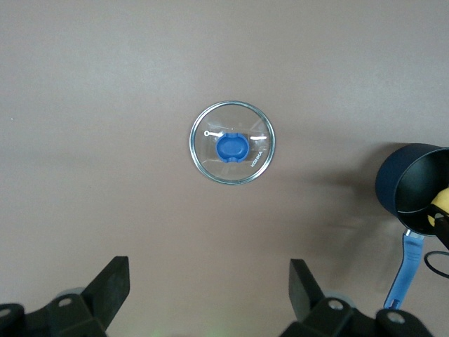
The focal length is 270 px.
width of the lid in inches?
6.8 inches
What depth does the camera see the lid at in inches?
19.8 inches
